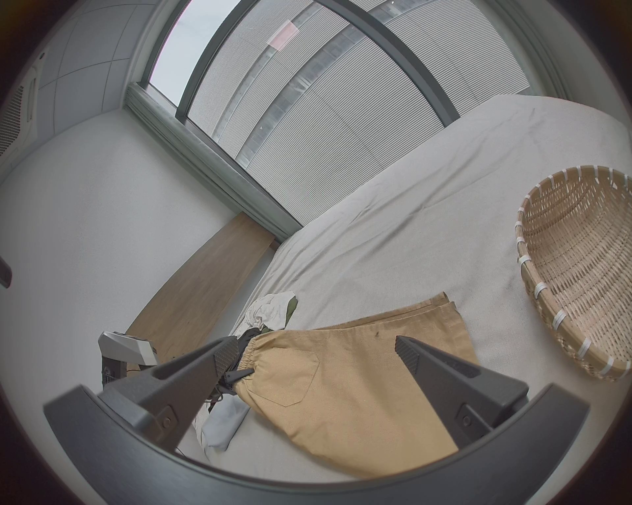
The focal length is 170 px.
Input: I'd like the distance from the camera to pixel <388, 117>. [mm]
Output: 850mm
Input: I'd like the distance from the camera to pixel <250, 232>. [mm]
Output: 1404mm
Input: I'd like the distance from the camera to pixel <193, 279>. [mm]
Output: 934mm
